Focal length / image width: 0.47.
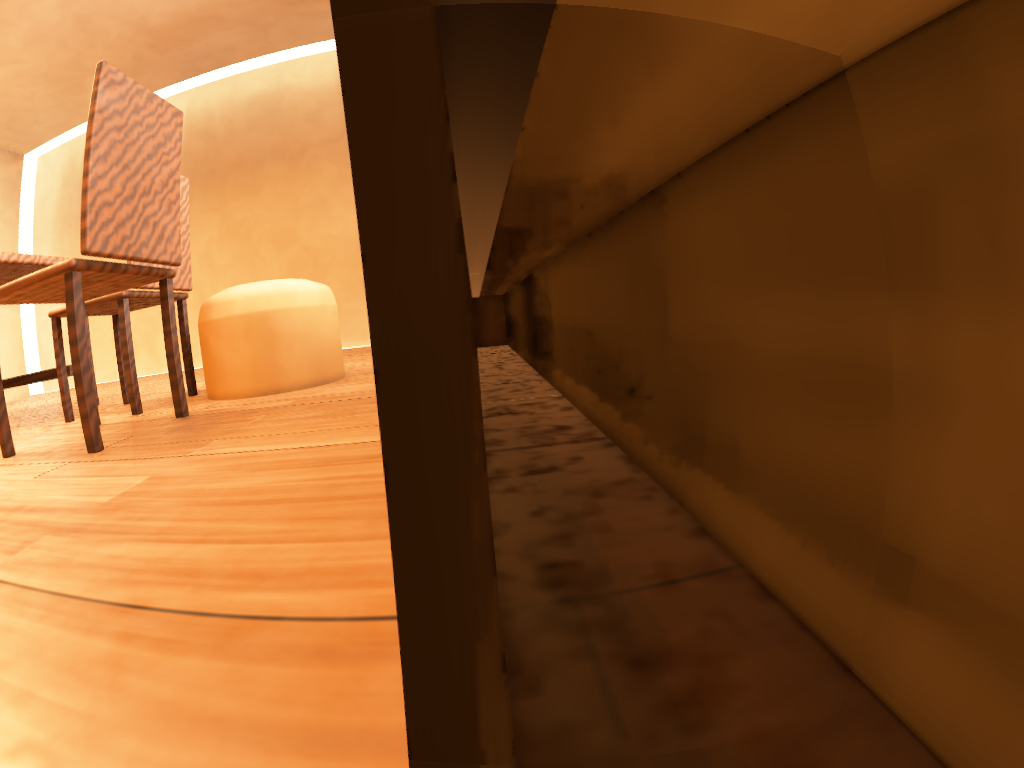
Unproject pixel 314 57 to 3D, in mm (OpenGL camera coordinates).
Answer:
(-2305, 3811, -4443)

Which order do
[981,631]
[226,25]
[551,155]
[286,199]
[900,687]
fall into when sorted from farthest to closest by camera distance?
[286,199], [226,25], [551,155], [900,687], [981,631]

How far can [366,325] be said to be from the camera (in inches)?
195.18

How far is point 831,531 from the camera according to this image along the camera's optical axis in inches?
8.39

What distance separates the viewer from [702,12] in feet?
0.422

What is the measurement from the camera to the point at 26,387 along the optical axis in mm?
3988

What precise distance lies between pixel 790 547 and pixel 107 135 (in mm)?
1470

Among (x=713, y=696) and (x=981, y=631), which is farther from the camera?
(x=713, y=696)

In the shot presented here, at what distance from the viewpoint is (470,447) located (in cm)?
11.8

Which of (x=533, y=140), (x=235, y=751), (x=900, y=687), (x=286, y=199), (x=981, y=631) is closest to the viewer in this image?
(x=981, y=631)

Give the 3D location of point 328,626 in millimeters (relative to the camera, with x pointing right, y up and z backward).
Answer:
(-125, -166, -287)

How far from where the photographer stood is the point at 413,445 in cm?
2.8

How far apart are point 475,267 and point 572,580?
2.721 feet

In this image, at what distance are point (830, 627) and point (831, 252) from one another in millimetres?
202

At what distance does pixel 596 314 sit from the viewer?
0.694 m

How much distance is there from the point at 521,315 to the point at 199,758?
1.739 metres

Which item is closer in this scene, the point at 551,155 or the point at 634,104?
the point at 634,104

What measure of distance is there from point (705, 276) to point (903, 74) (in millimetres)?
227

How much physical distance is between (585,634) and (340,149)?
18.063ft

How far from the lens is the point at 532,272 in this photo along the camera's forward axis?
1341 mm

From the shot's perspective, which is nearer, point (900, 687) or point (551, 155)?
point (900, 687)

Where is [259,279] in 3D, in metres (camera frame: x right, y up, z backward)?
(-2.792, 1.156, -4.784)

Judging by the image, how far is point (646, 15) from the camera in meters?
0.134
